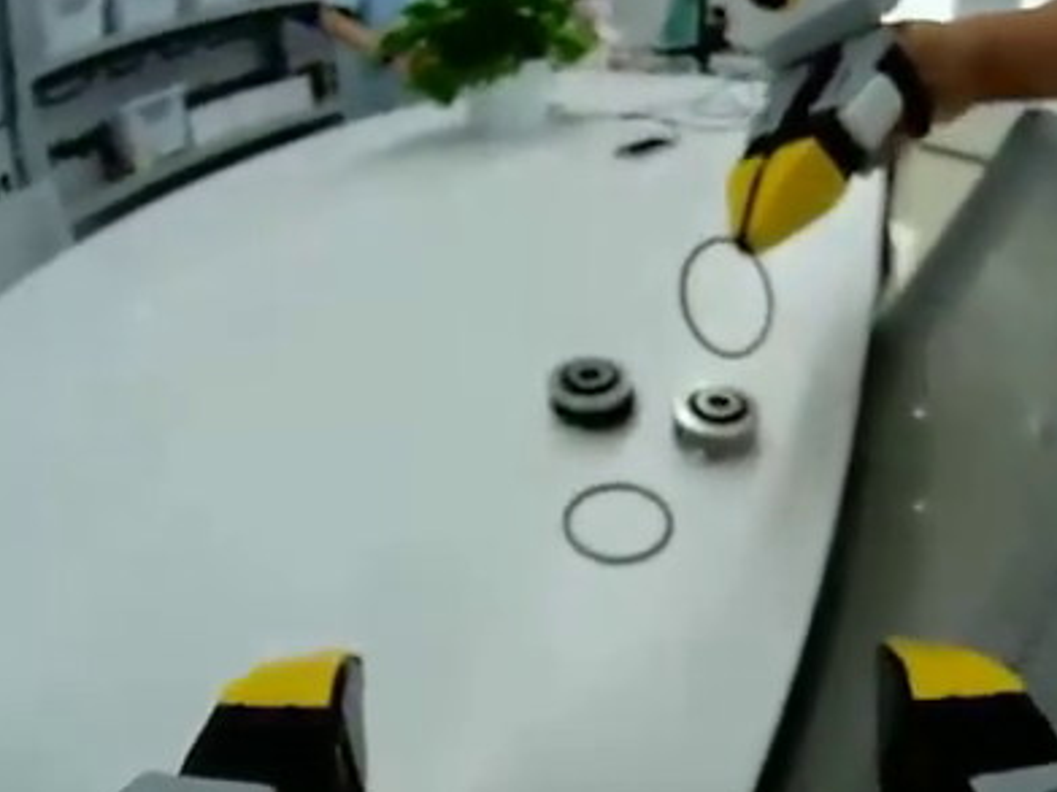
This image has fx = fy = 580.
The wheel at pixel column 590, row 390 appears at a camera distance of 27.5 centimeters.
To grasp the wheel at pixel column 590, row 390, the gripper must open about 4.0 centimeters.
